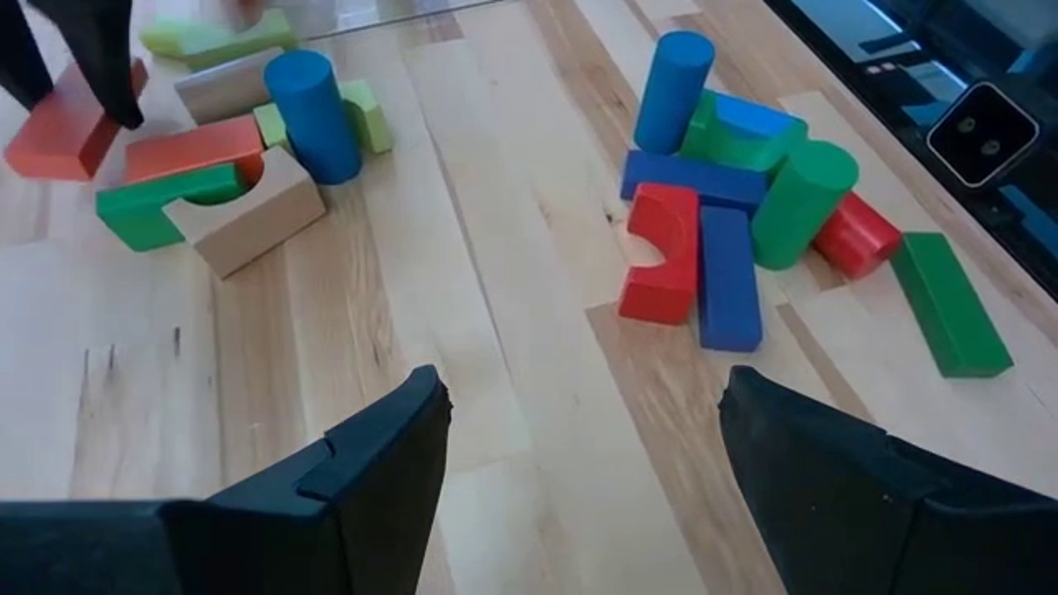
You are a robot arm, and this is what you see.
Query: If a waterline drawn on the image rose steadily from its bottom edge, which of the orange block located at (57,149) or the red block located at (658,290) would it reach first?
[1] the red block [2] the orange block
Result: [1]
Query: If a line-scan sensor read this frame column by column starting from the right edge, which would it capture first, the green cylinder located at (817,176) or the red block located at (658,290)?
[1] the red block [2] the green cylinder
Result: [2]
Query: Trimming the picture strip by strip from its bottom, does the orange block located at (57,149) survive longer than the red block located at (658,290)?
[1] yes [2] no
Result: [1]
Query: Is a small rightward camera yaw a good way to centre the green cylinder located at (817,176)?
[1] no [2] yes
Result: [2]
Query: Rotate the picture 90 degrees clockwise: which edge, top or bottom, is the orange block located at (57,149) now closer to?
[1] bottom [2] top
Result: [2]
